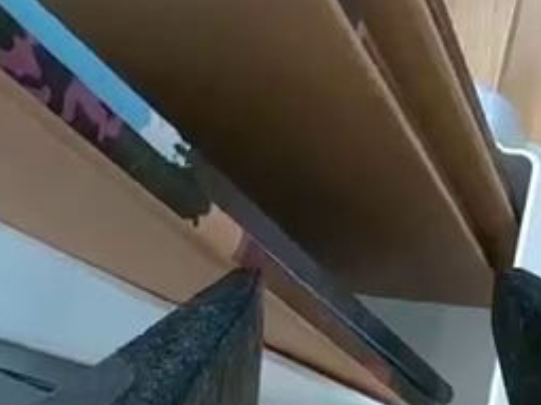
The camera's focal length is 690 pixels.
Question: Which would the camera see as farther away: point (136, 399) or point (380, 43)?
Answer: Point (380, 43)

Question: Which would the camera see as farther away: point (539, 191) or point (317, 51)?
Answer: Point (539, 191)

Question: Which would the camera see as farther away: point (525, 397) or point (412, 26)?
Answer: Point (412, 26)

